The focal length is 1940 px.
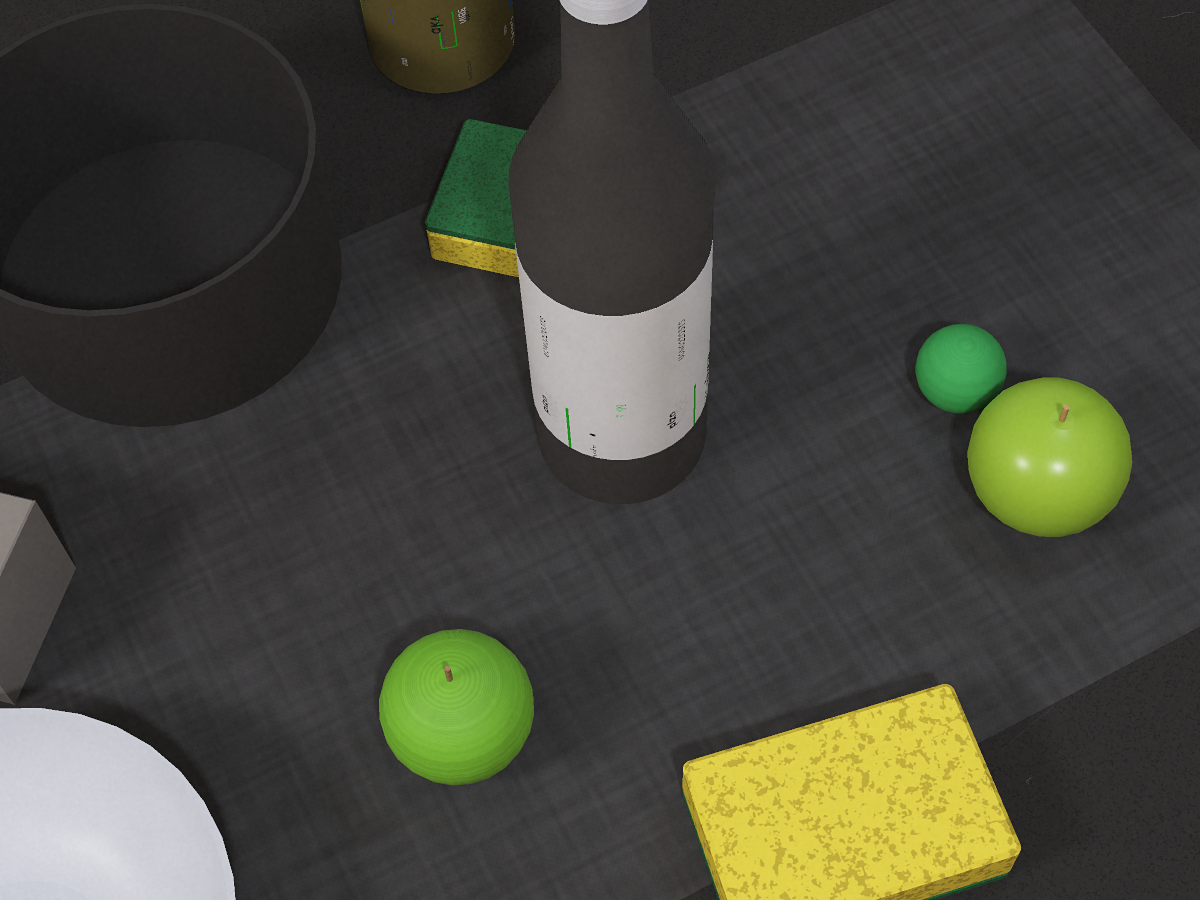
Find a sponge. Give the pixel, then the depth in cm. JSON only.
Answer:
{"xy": [854, 808], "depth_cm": 75.3}

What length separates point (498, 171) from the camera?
914mm

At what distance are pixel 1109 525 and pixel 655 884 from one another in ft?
0.833

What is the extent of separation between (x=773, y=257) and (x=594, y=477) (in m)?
0.155

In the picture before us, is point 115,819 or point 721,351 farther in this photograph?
point 721,351

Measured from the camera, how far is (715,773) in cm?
76.2

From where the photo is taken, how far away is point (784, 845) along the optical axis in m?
0.746

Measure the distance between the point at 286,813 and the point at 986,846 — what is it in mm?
280

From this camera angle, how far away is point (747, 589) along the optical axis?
2.740 ft

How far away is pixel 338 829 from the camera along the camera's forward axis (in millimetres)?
788

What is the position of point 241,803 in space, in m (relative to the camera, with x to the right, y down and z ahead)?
(-0.146, 0.144, 0.795)

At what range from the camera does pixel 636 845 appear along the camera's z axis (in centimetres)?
78.1

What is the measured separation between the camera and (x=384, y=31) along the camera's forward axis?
37.02 inches

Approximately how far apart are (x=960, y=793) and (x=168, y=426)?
1.273 ft

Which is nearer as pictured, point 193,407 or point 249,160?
point 193,407

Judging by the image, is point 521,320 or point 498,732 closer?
point 498,732

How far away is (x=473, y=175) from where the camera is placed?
35.94 inches

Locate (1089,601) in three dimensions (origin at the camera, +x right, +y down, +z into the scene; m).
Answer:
(0.208, 0.064, 0.828)
